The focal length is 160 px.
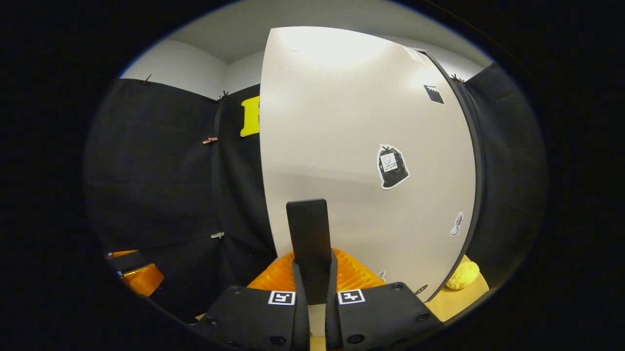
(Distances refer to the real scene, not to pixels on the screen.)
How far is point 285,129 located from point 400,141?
0.127 metres

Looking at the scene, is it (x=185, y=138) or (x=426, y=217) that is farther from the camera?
(x=185, y=138)

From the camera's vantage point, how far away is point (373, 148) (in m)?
0.150

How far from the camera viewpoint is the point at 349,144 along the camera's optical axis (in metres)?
0.151

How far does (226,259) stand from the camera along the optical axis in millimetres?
767

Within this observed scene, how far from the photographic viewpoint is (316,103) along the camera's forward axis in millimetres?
157

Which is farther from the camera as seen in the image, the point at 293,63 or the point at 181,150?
the point at 181,150

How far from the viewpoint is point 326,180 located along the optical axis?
150 mm

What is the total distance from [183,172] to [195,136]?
10.42 inches

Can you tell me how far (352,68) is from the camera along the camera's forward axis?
158mm

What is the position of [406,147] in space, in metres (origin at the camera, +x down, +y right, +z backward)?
(-0.040, 0.104, -0.151)

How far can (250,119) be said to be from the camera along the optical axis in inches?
30.94

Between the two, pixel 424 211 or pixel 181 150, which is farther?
pixel 181 150

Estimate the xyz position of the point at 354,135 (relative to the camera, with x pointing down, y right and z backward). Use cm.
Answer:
(-5.1, 4.2, -15.2)

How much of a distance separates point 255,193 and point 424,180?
791 mm

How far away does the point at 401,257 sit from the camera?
0.492 feet

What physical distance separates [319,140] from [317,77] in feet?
0.333

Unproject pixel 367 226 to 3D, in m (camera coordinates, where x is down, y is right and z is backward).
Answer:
(0.055, 0.055, -0.147)

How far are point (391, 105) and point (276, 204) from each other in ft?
0.602

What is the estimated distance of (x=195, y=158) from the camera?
0.747m

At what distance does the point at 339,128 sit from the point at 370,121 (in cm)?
3.8
